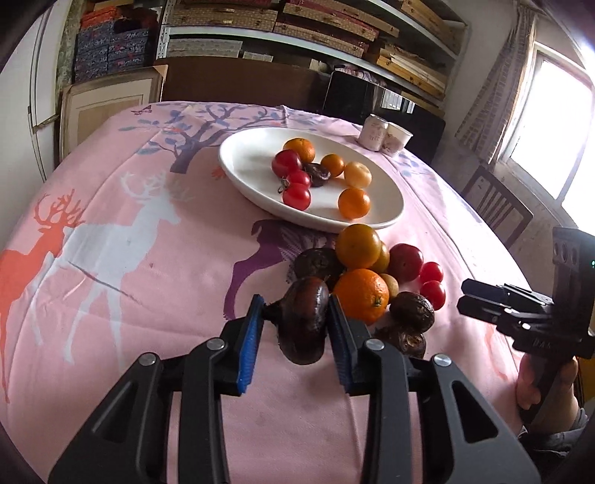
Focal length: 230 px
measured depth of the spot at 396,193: 299 millimetres
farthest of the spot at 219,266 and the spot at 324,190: the spot at 324,190
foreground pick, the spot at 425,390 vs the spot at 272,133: the spot at 425,390
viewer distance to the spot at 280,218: 237 millimetres
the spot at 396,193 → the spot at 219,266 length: 256 millimetres
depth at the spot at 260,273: 186 millimetres
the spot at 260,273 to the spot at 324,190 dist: 160 millimetres
